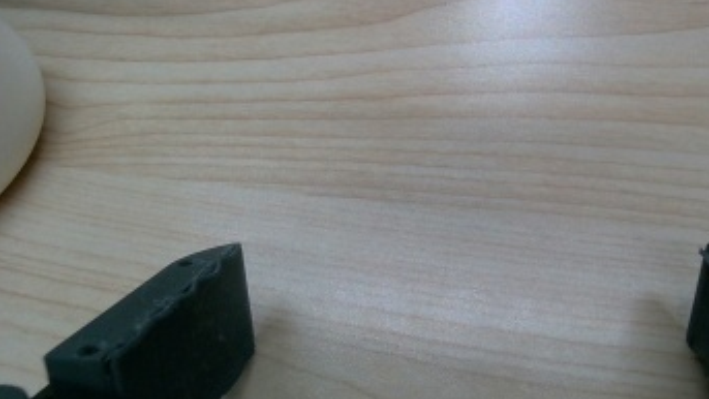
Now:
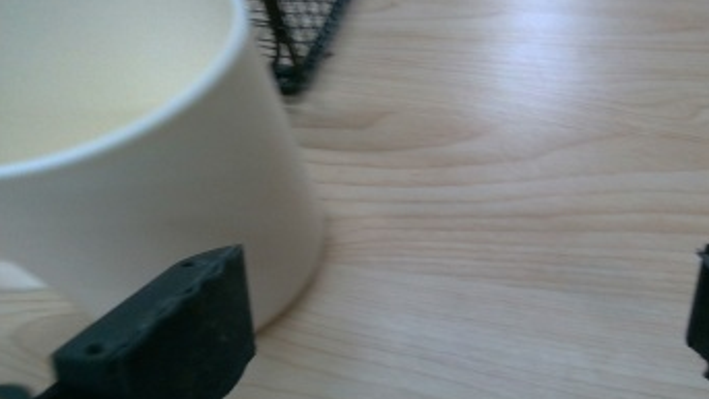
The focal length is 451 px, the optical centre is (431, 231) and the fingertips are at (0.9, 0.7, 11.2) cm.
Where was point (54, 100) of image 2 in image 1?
out of view
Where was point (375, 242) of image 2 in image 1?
[131, 137]
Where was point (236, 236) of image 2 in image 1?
out of view
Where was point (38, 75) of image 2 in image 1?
out of view
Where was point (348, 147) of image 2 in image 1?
[126, 11]
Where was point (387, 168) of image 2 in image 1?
[175, 38]
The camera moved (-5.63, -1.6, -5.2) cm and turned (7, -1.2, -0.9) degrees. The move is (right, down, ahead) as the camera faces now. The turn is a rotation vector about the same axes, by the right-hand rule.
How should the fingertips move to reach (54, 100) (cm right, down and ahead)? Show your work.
Same point in image 1: out of view, so can't triangulate
Depth by eye ≈ 13.4 cm
Right of the camera = (x - centre x) × depth / focal length = (54 - 431) × 13.4 / 451 = -11.2 cm
Down from the camera = (y - centre y) × depth / focal length = (100 - 231) × 13.4 / 451 = -3.9 cm
From the fingertips = (right, down, depth) - fingertips = (-11.2, -3.9, 13.4) - (0.9, 0.7, 11.2) = (-12.1, -4.6, 2.2) cm
Between the fingers? no
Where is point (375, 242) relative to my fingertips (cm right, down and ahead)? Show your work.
Same point in image 1: (131, 137)
Lens distortion: small
Without the rotation = (131, 137) rotated by (-7, 1.2, 0.9) degrees = (151, 190)
Disparity in x = 151 - 375 = -224 px
Pixels from centre = 151 - 431 = -280 px
Depth = (focal length × move right - pixels from centre × move ahead) / disparity = (451 × (-5.63) - (-280) × (-5.2)) / (-224) = (-2539.13 - 1456) / (-224) = -3995.13 / (-224) = 17.8 cm
Right of the camera = (x - centre x) × depth / focal length = (375 - 431) × 17.8 / 451 = -2.2 cm
Down from the camera = (y - centre y) × depth / focal length = (242 - 231) × 17.8 / 451 = 0.4 cm
From the fingertips = (right, down, depth) - fingertips = (-2.2, 0.4, 17.8) - (0.9, 0.7, 11.2) = (-3.1, -0.3, 6.6) cm
Between the fingers? no
